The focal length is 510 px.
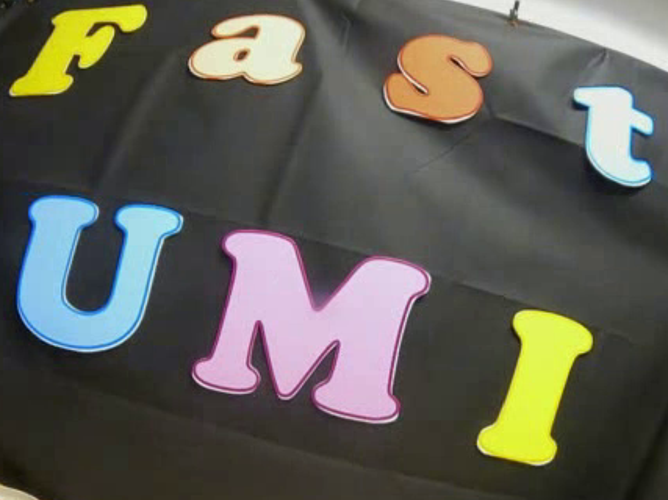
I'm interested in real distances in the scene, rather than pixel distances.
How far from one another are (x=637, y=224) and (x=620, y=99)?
0.348 m

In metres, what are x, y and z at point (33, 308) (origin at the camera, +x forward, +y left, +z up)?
(0.867, 0.577, -0.091)

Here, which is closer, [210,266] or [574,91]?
[210,266]

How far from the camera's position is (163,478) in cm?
76.7

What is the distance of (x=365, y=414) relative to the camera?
31.01 inches

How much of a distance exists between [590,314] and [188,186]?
2.514ft

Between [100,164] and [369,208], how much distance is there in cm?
53.8

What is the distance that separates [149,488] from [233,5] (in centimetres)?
117.5

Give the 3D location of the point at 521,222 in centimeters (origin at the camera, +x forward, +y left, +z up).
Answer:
(87.8, -32.9, 6.9)

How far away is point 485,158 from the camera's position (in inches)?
36.06

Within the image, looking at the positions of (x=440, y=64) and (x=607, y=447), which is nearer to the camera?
(x=607, y=447)

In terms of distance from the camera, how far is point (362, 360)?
81.3cm

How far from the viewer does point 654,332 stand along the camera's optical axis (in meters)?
0.818

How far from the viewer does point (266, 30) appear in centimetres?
102.7

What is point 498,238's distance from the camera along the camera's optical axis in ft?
2.854

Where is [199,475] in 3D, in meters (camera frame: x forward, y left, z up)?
(0.767, 0.237, -0.425)

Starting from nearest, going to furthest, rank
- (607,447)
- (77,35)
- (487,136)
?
(607,447)
(487,136)
(77,35)

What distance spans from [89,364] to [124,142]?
1.625ft

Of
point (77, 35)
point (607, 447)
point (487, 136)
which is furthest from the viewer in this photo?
point (77, 35)

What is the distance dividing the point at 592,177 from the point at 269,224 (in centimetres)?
61.2

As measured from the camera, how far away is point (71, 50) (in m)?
1.058

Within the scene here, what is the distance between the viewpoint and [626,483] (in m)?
0.738
